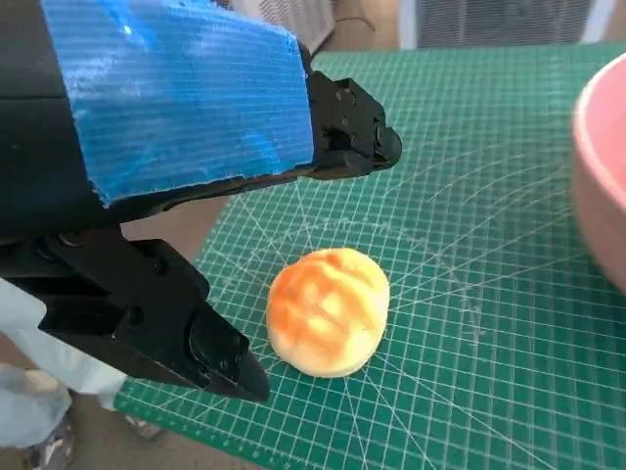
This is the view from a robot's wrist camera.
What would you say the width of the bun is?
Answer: 7.0 centimetres
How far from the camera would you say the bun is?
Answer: 20.7 centimetres
